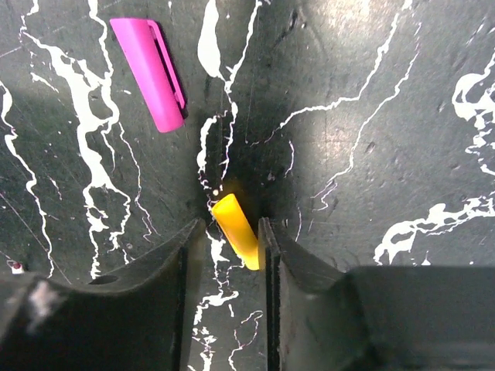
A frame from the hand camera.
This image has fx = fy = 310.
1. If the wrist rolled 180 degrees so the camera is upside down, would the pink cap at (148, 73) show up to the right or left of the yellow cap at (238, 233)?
Right
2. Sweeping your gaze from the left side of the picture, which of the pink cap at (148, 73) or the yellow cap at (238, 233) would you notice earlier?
The pink cap
